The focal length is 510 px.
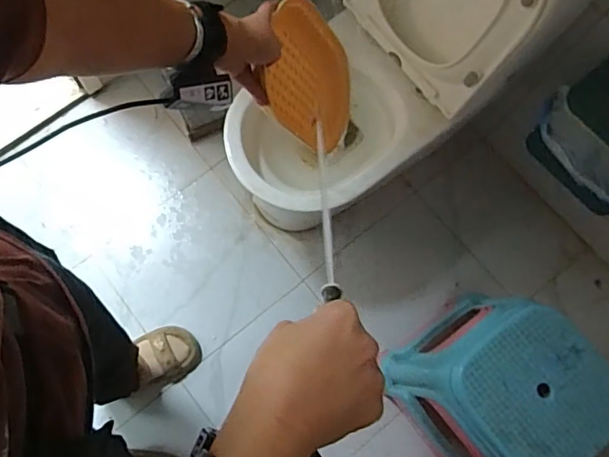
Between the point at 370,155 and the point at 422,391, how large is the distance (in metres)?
0.51

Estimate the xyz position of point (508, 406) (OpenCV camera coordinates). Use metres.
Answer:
(0.354, 0.313, 0.943)

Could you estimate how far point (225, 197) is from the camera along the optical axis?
140.0 centimetres

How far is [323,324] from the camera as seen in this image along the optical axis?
0.33 meters

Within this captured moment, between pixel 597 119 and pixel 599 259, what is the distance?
1.830ft

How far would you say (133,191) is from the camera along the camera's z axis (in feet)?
4.52

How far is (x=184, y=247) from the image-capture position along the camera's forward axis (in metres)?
1.35

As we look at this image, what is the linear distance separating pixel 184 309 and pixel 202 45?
93.3 centimetres

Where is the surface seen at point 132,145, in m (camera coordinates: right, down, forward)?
(-0.483, -0.233, 1.399)

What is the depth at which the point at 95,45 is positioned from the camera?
373 millimetres

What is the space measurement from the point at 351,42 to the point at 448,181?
0.54 meters

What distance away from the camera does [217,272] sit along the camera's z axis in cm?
133.5

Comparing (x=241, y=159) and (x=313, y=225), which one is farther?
(x=313, y=225)

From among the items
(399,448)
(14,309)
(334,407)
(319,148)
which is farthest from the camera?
(399,448)

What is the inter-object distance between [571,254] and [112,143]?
128.0cm

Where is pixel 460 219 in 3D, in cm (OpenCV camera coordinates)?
(42.7, -2.6, 147.9)

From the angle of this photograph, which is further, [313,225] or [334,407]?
[313,225]

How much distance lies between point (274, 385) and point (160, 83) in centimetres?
124.8

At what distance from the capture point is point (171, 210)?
1376 millimetres

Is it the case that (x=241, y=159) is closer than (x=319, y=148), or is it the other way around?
(x=319, y=148)

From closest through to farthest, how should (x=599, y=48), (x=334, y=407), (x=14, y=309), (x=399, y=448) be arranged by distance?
(x=334, y=407), (x=14, y=309), (x=599, y=48), (x=399, y=448)

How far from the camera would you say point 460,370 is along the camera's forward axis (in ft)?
3.21

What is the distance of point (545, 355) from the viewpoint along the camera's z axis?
969mm
